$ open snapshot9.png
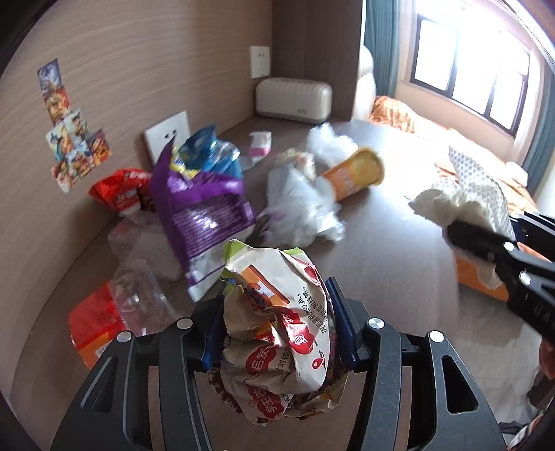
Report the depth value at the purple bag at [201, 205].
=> 16.5 cm
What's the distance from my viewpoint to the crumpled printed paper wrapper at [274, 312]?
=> 7.2 cm
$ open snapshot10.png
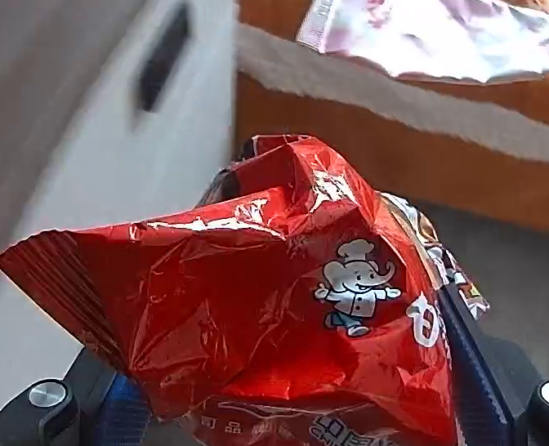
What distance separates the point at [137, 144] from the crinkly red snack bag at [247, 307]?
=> 23.4 cm
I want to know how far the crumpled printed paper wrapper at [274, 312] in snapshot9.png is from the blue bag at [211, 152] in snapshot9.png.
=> 19.1 cm
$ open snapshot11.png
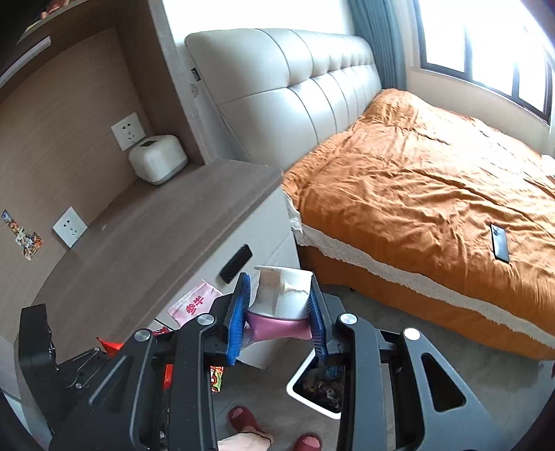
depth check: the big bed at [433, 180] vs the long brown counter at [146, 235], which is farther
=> the big bed
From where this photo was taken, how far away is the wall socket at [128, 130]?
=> 43.8 cm
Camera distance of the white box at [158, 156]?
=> 40.5 cm
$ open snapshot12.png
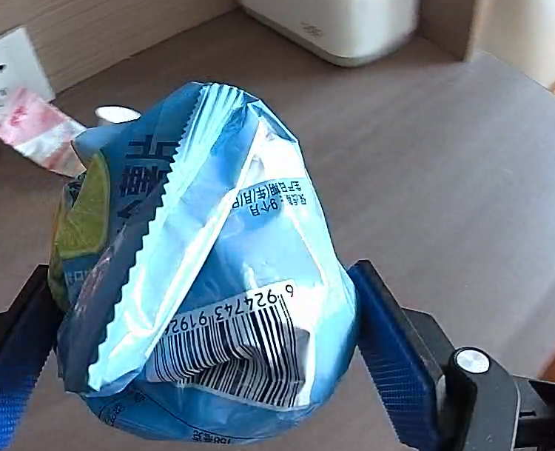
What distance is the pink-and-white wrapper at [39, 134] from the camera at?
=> 33.6 cm
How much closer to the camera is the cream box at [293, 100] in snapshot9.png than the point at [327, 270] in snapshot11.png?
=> 41.8 cm
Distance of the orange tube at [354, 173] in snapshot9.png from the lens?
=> 23.1 cm
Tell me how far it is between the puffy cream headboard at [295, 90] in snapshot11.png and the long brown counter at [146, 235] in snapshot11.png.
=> 69.9 cm
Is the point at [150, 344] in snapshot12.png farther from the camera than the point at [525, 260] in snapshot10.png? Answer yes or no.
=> no
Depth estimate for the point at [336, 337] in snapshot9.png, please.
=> 7.9 cm
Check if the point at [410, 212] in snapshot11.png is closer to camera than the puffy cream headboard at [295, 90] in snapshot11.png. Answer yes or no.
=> yes
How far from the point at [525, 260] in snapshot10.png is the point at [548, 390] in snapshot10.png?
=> 108.2 cm
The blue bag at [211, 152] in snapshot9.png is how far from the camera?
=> 20.9 cm
